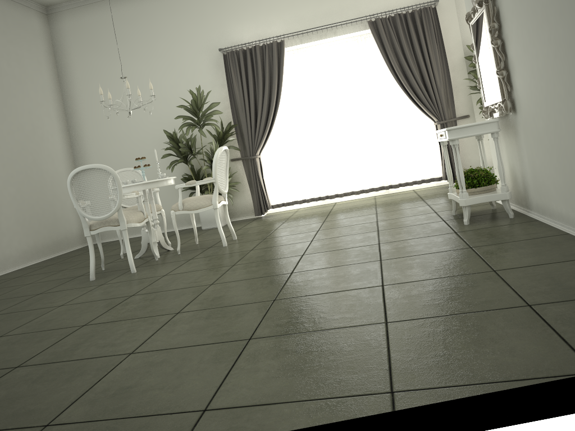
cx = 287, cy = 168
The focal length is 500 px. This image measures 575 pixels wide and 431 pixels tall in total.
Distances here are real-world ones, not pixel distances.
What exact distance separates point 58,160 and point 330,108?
4379 millimetres

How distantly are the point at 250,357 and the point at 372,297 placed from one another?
31.0 inches

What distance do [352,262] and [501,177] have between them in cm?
150

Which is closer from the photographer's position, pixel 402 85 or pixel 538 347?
pixel 538 347

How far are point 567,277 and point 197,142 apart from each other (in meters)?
6.31

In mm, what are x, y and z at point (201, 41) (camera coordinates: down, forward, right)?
(-2007, 7838, -1354)

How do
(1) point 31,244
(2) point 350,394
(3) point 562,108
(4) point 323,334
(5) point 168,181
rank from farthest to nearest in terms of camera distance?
(1) point 31,244 → (5) point 168,181 → (3) point 562,108 → (4) point 323,334 → (2) point 350,394

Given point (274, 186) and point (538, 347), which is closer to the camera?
point (538, 347)

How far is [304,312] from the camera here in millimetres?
2482

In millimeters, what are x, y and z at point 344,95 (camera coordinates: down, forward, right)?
(-1111, 7482, 860)

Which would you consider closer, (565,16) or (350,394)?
(350,394)

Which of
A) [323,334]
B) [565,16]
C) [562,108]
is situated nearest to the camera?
[323,334]

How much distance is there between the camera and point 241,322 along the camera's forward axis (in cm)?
251

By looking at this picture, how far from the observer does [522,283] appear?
2.33m

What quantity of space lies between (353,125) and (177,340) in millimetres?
5490

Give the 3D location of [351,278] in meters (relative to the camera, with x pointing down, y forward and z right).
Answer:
(0.66, 3.00, 0.39)

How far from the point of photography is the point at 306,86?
7512 mm

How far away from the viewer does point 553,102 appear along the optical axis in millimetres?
3082

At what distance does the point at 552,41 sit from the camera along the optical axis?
292 centimetres

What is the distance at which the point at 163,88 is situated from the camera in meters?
7.98

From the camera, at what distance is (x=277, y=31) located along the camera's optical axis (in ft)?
25.0

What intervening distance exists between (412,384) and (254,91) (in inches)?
248

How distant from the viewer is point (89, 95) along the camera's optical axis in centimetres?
819
